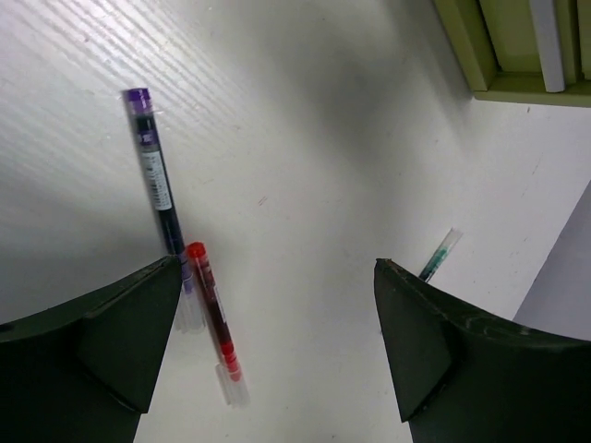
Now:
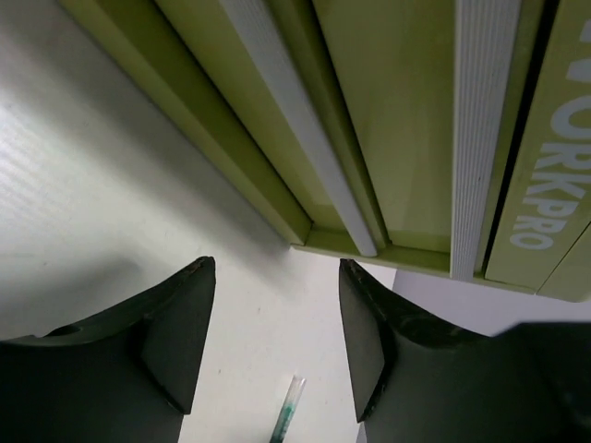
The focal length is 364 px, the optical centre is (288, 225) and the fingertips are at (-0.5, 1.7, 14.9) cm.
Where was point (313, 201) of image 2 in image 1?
[504, 50]
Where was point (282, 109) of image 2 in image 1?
out of view
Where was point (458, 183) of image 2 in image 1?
out of view
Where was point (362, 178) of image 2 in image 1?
out of view
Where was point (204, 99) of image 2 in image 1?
out of view
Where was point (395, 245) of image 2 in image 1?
[587, 79]
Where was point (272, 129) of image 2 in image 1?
out of view
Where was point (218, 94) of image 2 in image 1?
out of view
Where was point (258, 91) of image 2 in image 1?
out of view
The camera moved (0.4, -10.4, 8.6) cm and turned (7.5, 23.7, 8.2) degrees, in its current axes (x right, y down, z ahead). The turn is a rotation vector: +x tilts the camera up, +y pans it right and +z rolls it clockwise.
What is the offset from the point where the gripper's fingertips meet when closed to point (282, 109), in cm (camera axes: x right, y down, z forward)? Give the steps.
In image 1: out of view, so can't triangulate
Depth ≈ 13.9 cm
Right of the camera = (x - centre x) × depth / focal length = (282 - 288) × 13.9 / 364 = -0.2 cm
Down from the camera = (y - centre y) × depth / focal length = (109 - 225) × 13.9 / 364 = -4.4 cm
From the fingertips = (right, down, depth) - fingertips = (-0.2, -4.4, 13.9) - (-0.5, 1.7, 14.9) = (0.3, -6.1, -1.0) cm
If I closed now, would that point be between the fingertips? no
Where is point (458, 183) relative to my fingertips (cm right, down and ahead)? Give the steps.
In image 1: out of view, so can't triangulate
Depth ≈ 14.5 cm
Right of the camera = (x - centre x) × depth / focal length = (458 - 288) × 14.5 / 364 = 6.8 cm
Down from the camera = (y - centre y) × depth / focal length = (183 - 225) × 14.5 / 364 = -1.7 cm
From the fingertips = (right, down, depth) - fingertips = (6.8, -1.7, 14.5) - (-0.5, 1.7, 14.9) = (7.3, -3.4, -0.4) cm
If I closed now, would that point be between the fingertips? no
